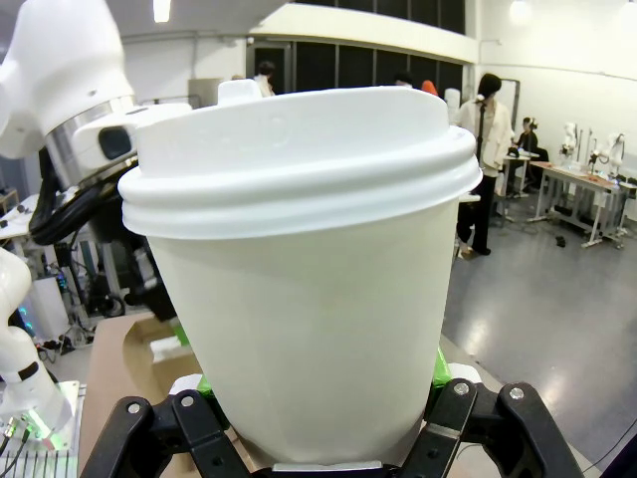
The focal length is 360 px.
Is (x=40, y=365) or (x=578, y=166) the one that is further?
(x=578, y=166)

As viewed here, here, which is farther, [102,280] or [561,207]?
[561,207]

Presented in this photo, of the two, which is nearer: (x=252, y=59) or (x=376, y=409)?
(x=376, y=409)

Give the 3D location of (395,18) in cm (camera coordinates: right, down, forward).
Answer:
(147.4, -439.9, 587.7)

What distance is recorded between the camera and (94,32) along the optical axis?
0.207 m

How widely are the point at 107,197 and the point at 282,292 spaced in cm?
22.4

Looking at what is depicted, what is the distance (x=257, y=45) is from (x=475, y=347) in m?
5.751

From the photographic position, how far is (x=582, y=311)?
8.039ft

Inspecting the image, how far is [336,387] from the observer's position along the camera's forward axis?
75 mm

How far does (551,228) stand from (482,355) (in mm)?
3179

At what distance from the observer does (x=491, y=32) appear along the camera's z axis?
19.749 feet

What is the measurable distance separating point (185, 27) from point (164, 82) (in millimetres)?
1036

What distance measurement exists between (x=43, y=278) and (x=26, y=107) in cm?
223.3

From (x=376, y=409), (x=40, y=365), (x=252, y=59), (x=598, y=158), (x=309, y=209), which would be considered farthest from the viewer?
(x=252, y=59)

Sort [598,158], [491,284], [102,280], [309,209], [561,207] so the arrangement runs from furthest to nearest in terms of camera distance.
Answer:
1. [561,207]
2. [598,158]
3. [491,284]
4. [102,280]
5. [309,209]

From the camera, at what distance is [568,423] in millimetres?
1454

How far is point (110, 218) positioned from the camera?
247mm

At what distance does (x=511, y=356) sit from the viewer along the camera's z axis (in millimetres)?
2045

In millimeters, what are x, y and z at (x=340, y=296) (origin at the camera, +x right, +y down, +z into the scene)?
(4, 8, 64)

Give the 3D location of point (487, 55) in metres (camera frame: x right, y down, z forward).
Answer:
(3.532, -4.042, 6.283)

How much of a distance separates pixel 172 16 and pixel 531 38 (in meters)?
6.200

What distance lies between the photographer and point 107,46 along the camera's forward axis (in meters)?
0.221

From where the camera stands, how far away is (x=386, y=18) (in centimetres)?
582.9
